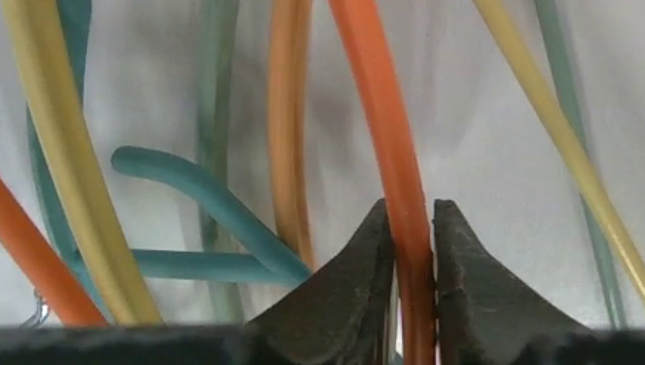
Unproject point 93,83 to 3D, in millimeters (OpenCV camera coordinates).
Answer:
(-55, -25, 164)

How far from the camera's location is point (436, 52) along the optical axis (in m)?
0.141

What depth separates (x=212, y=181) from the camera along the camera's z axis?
0.150 m

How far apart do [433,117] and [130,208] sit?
0.286ft

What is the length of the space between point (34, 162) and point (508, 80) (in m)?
0.124

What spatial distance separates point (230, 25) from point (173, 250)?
5.9 cm

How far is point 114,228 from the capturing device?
5.78 inches

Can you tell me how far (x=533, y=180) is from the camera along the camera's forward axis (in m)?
0.152

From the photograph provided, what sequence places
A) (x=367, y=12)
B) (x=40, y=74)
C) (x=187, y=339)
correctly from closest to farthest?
(x=187, y=339) → (x=367, y=12) → (x=40, y=74)

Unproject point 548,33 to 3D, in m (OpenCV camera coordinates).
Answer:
(0.050, -0.033, 0.133)

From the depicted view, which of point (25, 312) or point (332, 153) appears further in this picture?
point (25, 312)

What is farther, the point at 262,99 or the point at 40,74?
the point at 262,99

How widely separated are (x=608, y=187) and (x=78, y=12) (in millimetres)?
131

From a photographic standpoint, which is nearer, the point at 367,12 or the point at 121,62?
the point at 367,12

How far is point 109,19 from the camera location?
155mm

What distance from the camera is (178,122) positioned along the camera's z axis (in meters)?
0.164

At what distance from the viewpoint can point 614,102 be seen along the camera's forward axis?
13.7cm

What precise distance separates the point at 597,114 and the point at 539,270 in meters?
0.048

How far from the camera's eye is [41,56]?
132mm

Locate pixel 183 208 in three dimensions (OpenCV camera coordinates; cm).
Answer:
(-3.6, 0.6, 17.8)

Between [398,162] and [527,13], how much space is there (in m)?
0.052

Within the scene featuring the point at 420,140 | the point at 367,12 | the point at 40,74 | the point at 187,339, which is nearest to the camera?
the point at 187,339

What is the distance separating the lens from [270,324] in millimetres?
82
